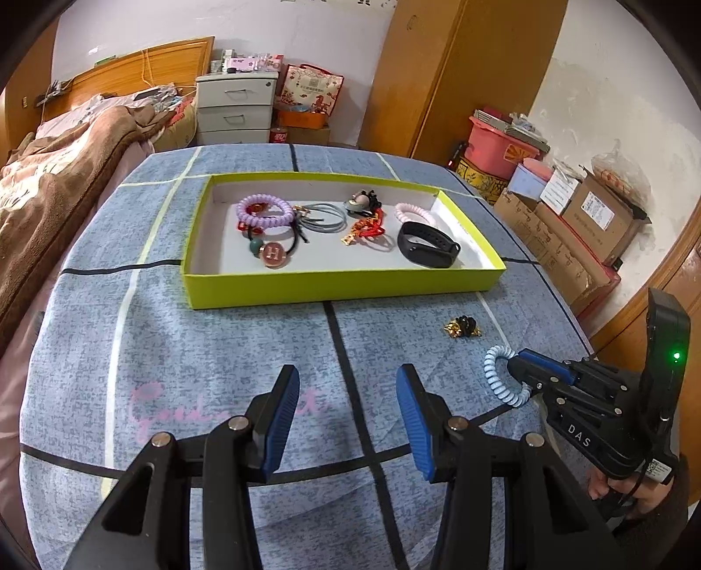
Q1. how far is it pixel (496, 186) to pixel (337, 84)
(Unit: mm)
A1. 1067 millimeters

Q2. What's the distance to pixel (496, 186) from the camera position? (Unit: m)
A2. 0.975 meters

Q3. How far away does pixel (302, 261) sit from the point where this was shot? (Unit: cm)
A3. 21.6 centimeters

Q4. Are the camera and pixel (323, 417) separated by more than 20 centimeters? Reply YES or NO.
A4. NO

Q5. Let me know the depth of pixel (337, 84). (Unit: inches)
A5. 47.2 inches

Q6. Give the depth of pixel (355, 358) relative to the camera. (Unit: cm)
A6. 17.1 centimeters

